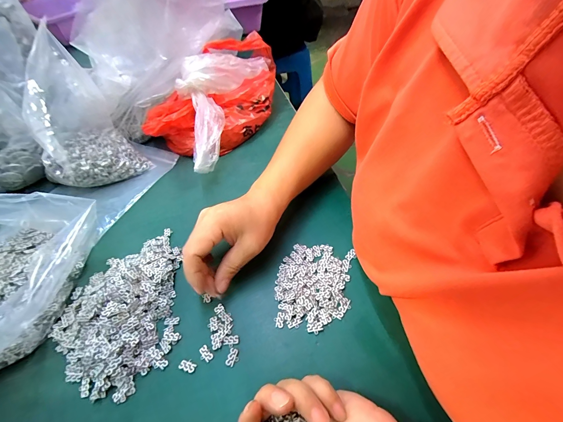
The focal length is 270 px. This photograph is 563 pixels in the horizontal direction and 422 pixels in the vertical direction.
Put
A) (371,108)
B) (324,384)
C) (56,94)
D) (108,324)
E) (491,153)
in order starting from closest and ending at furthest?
1. (491,153)
2. (324,384)
3. (371,108)
4. (108,324)
5. (56,94)

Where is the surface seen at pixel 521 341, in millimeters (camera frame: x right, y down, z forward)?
(113, 62, 127)

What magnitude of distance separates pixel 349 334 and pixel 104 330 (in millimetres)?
233

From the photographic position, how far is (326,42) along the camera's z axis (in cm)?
244.4

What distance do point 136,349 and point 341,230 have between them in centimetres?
24.9

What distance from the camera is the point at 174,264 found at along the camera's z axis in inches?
12.52

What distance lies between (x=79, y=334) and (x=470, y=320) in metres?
0.328

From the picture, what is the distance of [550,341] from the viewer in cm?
11.8

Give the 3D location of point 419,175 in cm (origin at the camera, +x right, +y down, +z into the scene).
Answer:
(9.4, -2.4, 18.5)

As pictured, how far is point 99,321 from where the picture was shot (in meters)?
0.260

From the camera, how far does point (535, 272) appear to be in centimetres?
11.6

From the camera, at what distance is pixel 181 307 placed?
0.950 feet

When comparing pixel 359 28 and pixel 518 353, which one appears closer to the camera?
pixel 518 353

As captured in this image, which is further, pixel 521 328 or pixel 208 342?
pixel 208 342

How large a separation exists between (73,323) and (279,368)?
21.6 cm

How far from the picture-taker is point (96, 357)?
0.246 m

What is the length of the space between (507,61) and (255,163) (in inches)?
13.28

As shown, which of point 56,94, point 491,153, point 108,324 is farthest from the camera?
point 56,94

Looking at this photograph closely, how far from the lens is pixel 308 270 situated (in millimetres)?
299

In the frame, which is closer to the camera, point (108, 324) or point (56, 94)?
point (108, 324)

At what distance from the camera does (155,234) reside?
356mm

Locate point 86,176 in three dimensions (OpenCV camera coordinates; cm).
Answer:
(-27.9, -5.0, 38.6)

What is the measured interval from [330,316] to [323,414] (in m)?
0.095
